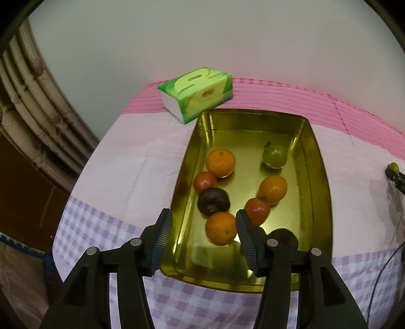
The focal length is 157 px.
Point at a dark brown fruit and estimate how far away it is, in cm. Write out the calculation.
Pixel: (213, 201)
Endpoints: (197, 205), (228, 196)
Size in the image = √((228 − 197)² + (205 − 196)²) = 32 px
Physical size ≈ 3.7 cm
Distance from the camera = focal length × physical size / size in the image = 157 × 3.7 / 32 = 18.2 cm
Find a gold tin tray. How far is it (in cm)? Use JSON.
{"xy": [320, 177], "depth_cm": 15.4}
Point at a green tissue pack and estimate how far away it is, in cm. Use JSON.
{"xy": [197, 93], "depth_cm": 25.8}
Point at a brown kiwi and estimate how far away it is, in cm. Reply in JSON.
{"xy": [283, 236], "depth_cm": 13.6}
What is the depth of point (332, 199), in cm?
16.8
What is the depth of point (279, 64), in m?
0.288
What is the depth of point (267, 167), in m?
0.214
